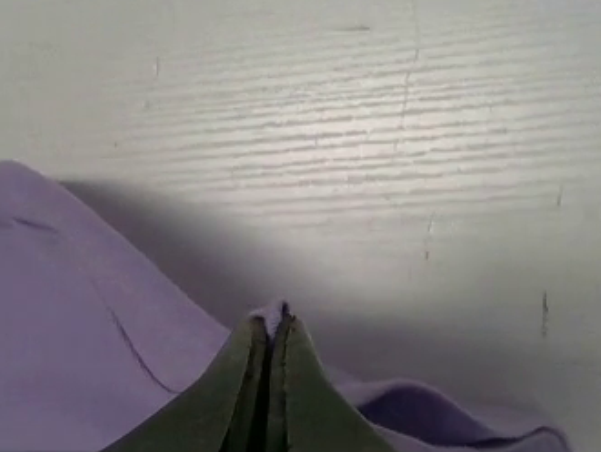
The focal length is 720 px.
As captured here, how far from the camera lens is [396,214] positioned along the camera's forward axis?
0.23m

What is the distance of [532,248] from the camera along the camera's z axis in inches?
8.85

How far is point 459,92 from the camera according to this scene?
0.23 m

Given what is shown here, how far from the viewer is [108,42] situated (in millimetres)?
256

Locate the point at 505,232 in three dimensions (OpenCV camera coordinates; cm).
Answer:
(6.5, 0.2, 22.7)

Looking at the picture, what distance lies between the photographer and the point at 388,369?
0.24 meters

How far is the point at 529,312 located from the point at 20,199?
17.9cm

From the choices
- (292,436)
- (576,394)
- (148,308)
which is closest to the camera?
(292,436)

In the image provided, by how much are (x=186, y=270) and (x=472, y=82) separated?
0.12 m

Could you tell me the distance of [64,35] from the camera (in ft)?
0.85

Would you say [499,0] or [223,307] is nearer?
[499,0]

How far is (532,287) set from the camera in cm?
22.5

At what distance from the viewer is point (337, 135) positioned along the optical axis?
0.24 meters

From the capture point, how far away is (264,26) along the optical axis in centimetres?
24.3

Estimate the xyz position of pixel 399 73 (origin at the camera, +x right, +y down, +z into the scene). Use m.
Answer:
(0.032, -0.049, 0.233)

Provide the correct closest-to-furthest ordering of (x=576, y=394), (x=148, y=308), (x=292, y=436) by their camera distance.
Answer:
(x=292, y=436) < (x=576, y=394) < (x=148, y=308)

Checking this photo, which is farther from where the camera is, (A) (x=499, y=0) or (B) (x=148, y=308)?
(B) (x=148, y=308)

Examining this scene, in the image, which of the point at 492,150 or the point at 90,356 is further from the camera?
the point at 90,356

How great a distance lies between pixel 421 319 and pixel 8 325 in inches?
6.01

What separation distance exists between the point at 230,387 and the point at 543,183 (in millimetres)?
154

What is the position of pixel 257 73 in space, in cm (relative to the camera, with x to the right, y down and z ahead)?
(-1.4, -5.1, 24.4)

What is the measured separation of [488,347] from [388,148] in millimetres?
72
